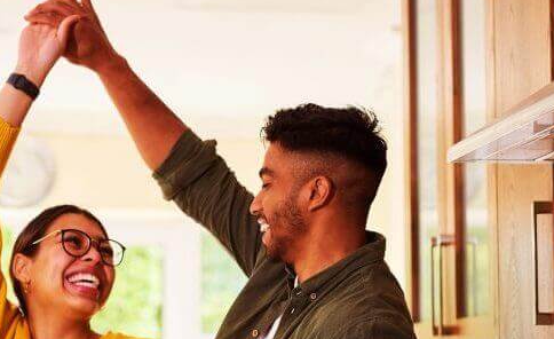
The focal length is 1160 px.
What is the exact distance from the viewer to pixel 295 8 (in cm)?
425

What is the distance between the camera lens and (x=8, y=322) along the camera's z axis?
84.8 inches

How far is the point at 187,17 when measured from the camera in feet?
14.5

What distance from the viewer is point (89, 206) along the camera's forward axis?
6.48 meters

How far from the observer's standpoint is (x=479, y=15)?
2.20 m

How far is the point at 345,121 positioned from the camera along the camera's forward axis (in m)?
1.82

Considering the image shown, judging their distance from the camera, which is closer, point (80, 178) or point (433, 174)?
point (433, 174)

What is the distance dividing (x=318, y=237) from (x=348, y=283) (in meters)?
0.10

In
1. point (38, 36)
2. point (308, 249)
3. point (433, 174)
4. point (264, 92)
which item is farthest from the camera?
point (264, 92)

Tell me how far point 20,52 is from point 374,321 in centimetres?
93

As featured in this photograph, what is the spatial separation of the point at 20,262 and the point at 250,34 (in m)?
2.58

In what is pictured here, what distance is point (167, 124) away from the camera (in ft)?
7.43

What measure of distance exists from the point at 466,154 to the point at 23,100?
2.71 ft

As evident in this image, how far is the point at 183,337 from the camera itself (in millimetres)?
6860

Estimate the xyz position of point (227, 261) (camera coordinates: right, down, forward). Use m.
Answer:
(-0.30, 0.56, 6.98)

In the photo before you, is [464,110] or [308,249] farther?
[464,110]

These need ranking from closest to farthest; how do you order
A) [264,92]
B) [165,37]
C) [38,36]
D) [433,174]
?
1. [38,36]
2. [433,174]
3. [165,37]
4. [264,92]

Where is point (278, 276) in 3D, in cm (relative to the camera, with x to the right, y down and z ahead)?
(0, 19, 200)

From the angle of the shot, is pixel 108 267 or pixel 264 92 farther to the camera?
pixel 264 92

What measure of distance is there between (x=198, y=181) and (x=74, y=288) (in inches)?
12.3

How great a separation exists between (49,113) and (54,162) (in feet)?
0.89

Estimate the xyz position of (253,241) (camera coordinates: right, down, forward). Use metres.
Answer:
(-0.04, 0.14, 2.21)

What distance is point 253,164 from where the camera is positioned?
663 centimetres
